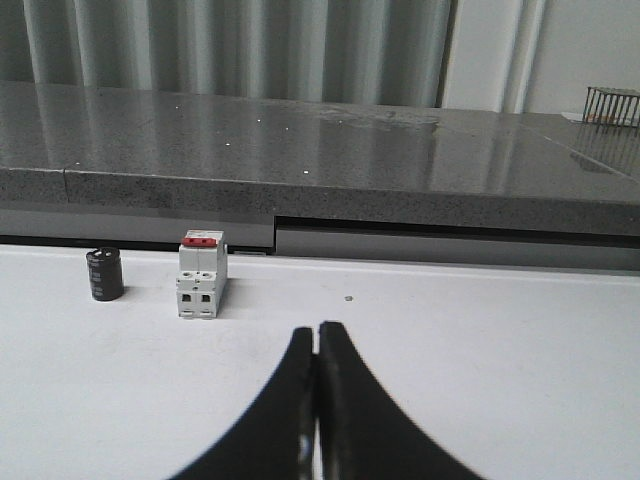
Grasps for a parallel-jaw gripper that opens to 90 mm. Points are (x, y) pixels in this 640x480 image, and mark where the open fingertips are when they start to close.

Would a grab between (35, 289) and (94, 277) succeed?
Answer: No

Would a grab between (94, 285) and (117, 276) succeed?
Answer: No

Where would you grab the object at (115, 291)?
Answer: [[77, 285], [134, 277]]

